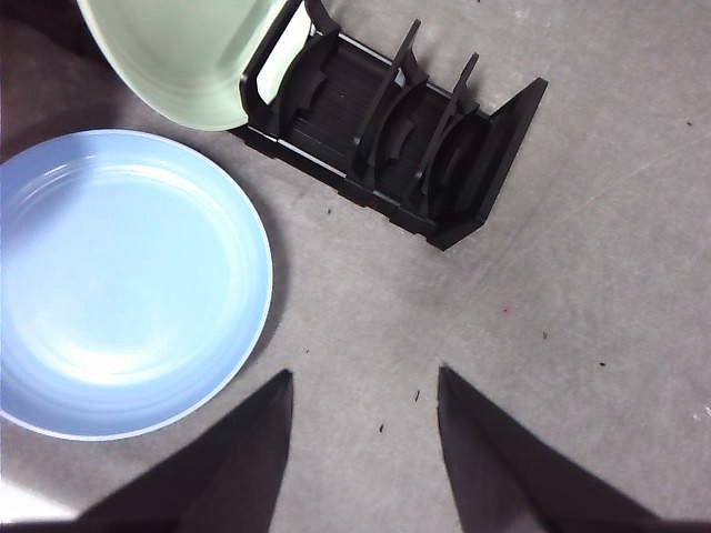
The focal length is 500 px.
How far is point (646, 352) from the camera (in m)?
0.41
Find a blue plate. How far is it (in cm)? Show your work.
Pixel: (137, 260)
Edges: (136, 132), (136, 434)
Size in the image = 434 - 132 = 302 px
Real size ≈ 19.6 cm
Depth = focal length × real size / size in the image = 500 × 19.6 / 302 = 32.5 cm
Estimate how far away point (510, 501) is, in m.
0.08
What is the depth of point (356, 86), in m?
0.40
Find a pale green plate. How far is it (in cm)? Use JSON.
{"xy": [181, 52], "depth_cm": 32.2}
